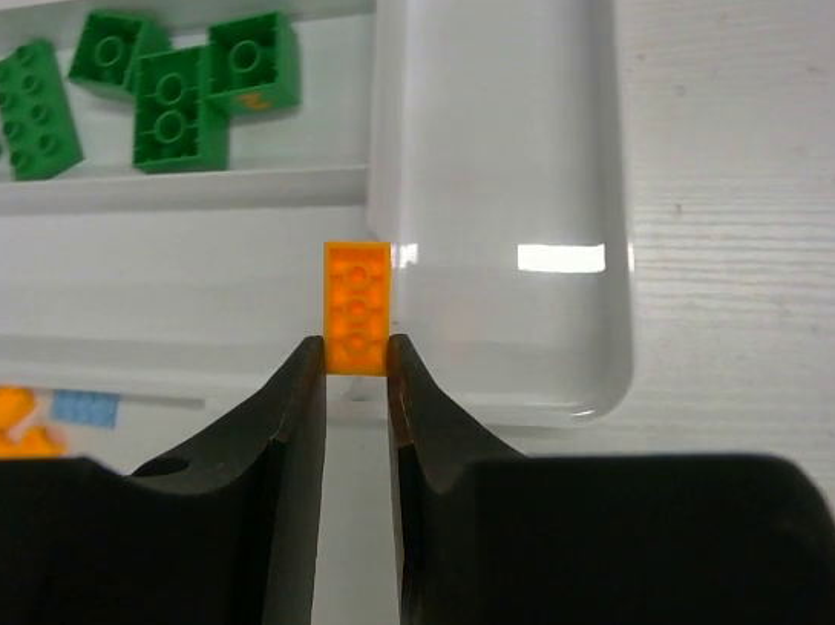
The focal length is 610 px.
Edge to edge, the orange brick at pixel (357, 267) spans 0.6 inches.
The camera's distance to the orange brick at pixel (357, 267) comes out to 5.6 inches.
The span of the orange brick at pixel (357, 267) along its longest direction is 1.2 inches.
